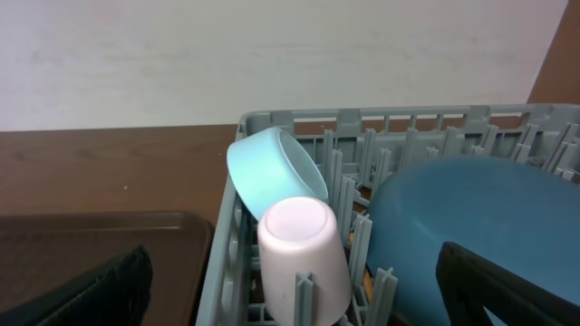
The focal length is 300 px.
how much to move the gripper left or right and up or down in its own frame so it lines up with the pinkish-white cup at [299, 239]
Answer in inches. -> 0.3 to the right, 2.2 down
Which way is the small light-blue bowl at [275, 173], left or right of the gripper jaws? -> left
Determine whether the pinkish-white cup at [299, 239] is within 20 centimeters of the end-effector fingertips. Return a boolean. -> True
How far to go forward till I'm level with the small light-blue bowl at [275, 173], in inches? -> 6.0
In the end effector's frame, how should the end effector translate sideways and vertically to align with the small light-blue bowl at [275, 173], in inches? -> 0.4 to the left, 1.6 down
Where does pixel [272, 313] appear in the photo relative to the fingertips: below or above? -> Below
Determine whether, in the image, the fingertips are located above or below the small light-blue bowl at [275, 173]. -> Below
